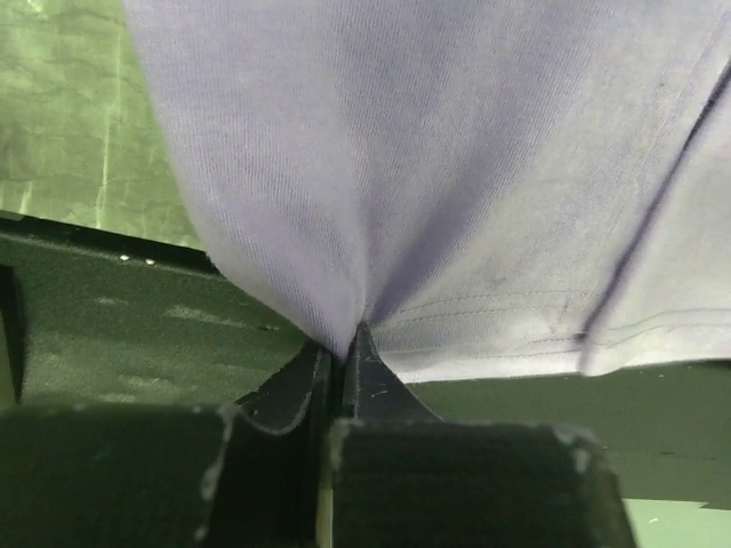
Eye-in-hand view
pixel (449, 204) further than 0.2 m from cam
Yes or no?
No.

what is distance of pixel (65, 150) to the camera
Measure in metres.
Approximately 0.104 m.

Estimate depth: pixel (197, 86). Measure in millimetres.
Approximately 96 mm.

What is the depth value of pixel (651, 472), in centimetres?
Approximately 25.7 cm.

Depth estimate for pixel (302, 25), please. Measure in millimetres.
Approximately 92 mm.

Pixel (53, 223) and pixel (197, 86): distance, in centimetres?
Approximately 5.6 cm.

